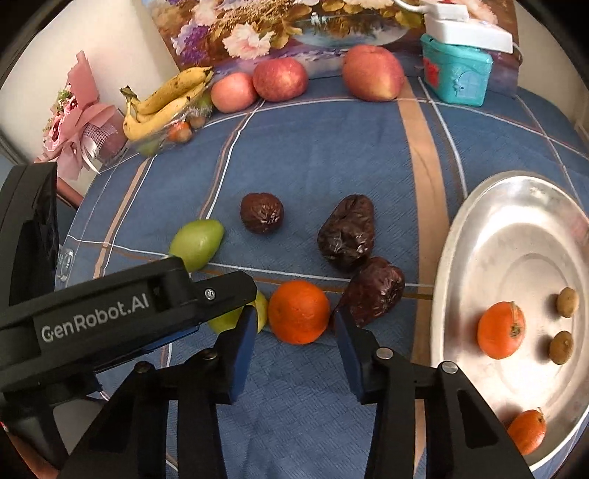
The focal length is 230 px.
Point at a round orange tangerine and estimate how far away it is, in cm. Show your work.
Location: (298, 311)
Edges: (299, 279), (299, 345)
Apparent size = 345 - 279 = 66 px
Actual size ≈ 3.8 cm
Depth = focal length × actual size / apparent size = 230 × 3.8 / 66 = 13.2 cm
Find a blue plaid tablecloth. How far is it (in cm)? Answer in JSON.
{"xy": [313, 165], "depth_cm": 19.1}
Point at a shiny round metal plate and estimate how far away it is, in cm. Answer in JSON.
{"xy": [478, 228], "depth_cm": 11.6}
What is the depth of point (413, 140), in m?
0.167
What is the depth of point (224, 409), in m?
0.135
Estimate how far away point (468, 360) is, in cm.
10.0
